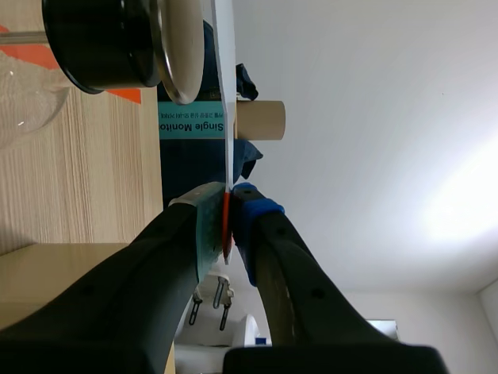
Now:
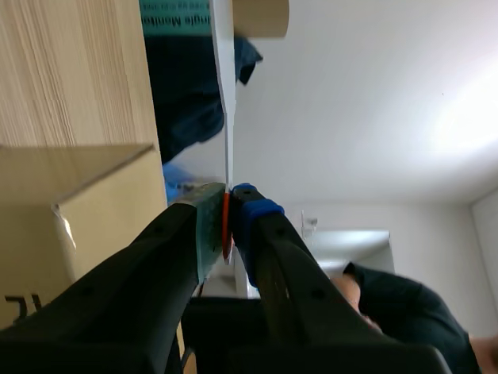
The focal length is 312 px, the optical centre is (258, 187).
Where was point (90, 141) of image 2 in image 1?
[105, 235]
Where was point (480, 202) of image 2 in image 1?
[486, 289]
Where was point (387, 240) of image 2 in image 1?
[394, 331]
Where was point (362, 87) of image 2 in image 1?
[354, 178]
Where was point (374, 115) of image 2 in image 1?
[369, 203]
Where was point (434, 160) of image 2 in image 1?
[433, 245]
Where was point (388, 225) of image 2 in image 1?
[394, 313]
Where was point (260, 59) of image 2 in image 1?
[260, 156]
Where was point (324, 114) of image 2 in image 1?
[321, 202]
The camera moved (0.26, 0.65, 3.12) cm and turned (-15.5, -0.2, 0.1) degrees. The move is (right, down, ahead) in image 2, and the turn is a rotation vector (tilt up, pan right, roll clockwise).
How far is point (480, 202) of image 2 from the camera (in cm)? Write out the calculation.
Same point in image 1: (486, 289)
Lens distortion: small
With the camera's turn undone = (486, 289) rotated by (15.5, 0.2, -0.1) degrees = (477, 201)
Shift in x = 477 - 480 = -3 px, too small to triangulate
Depth ~ 229.4 cm
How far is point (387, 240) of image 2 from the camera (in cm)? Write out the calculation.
Same point in image 1: (394, 331)
Lens distortion: small
With the camera's turn undone = (394, 331) rotated by (15.5, 0.2, -0.1) degrees = (385, 238)
Shift in x = 385 - 387 = -2 px, too small to triangulate
Depth ~ 245.0 cm
